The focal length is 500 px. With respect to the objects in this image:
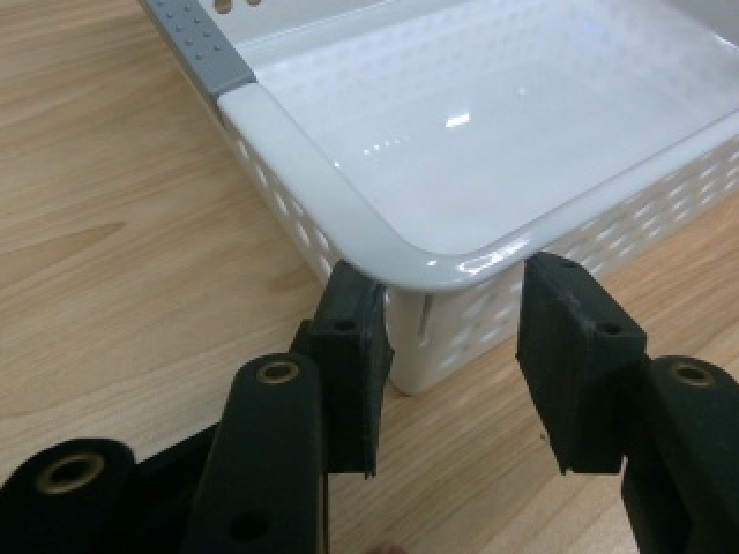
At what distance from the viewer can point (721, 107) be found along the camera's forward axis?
0.755 feet

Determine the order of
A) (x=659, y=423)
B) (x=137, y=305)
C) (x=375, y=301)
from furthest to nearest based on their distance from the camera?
(x=137, y=305) > (x=375, y=301) > (x=659, y=423)

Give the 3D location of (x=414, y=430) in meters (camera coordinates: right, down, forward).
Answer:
(0.014, 0.047, 0.152)

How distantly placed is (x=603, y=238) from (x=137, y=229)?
159mm

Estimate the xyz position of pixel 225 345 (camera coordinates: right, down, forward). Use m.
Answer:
(-0.046, 0.022, 0.167)

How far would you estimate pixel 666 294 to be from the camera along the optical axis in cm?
17.8

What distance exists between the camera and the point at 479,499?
142 millimetres

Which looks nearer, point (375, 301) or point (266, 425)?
point (266, 425)

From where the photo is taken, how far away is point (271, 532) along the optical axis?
4.8 cm

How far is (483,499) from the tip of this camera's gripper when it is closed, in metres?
0.07

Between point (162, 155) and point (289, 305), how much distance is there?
8.9 centimetres

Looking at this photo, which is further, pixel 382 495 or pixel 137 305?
pixel 137 305

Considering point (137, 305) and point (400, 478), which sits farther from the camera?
point (137, 305)

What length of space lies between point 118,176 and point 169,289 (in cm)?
5.9

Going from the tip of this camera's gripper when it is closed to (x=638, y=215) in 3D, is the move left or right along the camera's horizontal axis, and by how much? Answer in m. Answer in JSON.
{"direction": "right", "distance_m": 0.055}

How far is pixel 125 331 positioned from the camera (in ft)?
0.55

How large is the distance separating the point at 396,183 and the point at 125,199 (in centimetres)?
10.4

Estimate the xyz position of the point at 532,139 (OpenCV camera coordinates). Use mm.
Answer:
(73, -61, 218)

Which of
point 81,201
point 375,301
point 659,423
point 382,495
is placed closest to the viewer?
point 659,423

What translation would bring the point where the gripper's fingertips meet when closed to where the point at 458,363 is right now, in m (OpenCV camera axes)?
(0.009, 0.019, 0.043)

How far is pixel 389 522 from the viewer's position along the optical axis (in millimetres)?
138

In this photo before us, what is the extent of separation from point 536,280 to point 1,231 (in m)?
0.19

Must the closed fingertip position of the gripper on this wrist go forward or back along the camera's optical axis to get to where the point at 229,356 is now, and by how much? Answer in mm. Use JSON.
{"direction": "forward", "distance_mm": 52}

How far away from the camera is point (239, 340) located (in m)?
0.17

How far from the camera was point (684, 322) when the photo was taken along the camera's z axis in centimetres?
17.2

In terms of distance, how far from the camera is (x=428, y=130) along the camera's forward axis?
219mm

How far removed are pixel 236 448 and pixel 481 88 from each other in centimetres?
21.7
